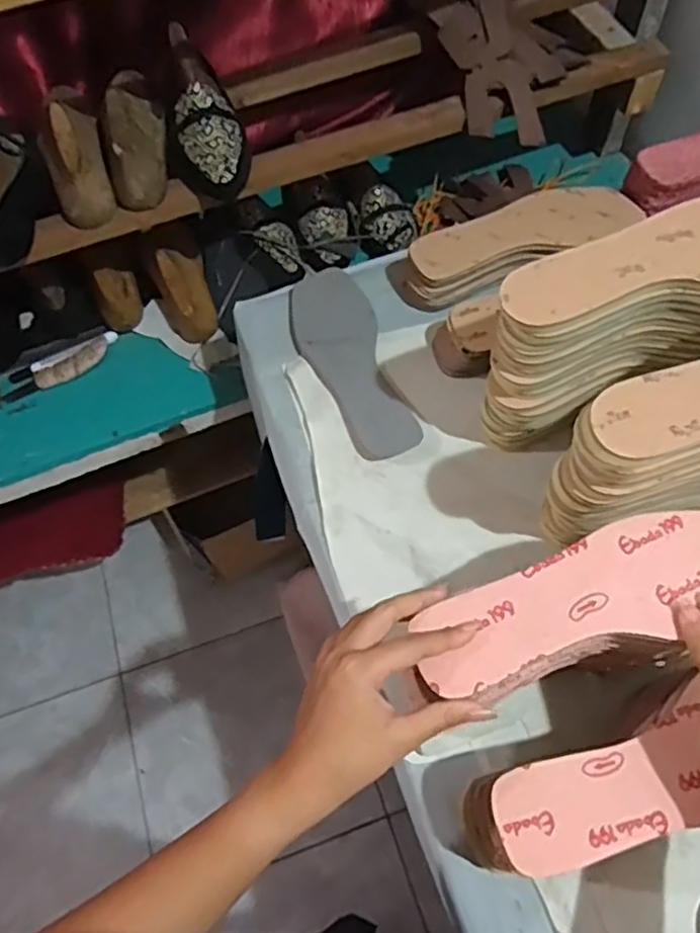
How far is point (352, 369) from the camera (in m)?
0.690
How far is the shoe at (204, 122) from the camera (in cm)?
77.6
